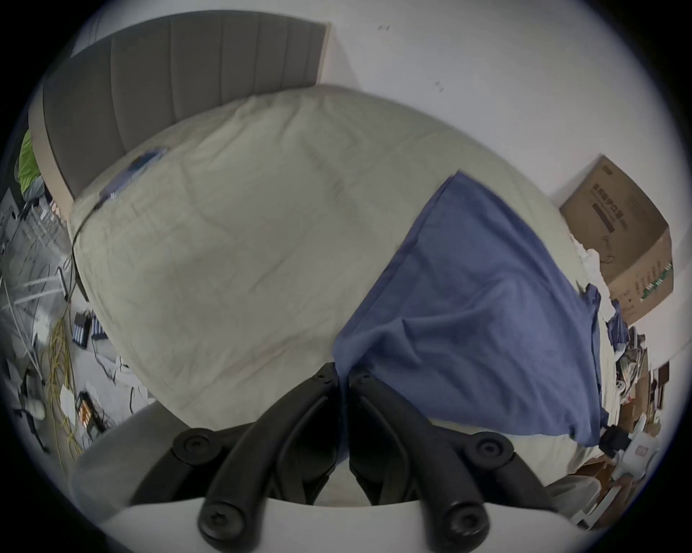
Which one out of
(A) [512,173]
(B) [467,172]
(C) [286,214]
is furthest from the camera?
(A) [512,173]

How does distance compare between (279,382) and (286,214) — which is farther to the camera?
(286,214)

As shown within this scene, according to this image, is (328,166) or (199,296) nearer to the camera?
(199,296)

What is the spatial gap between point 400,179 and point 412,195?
1.45 inches

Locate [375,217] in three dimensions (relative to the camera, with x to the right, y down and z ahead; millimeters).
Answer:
(32, -65, 214)

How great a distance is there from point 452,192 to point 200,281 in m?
0.36

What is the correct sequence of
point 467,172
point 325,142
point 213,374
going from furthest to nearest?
point 467,172
point 325,142
point 213,374

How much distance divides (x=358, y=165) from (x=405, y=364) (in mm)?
263

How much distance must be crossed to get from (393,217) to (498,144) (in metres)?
1.03

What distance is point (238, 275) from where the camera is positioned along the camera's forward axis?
148mm

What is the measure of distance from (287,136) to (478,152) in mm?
661

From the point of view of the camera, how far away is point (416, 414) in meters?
0.06

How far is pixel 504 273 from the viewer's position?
0.711 feet

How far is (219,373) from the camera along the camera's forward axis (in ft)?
0.36

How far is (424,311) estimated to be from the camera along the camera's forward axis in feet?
0.54

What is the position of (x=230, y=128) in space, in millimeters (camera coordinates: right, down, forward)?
(-224, -289, 286)

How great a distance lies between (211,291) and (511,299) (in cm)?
31.2

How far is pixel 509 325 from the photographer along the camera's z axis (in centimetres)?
17.7

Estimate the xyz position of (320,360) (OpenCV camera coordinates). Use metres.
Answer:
(-0.017, 0.056, 0.132)

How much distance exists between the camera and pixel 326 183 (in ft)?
0.76

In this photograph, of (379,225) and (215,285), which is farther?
(379,225)

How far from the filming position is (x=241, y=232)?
0.17m

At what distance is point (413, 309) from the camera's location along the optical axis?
0.17 m
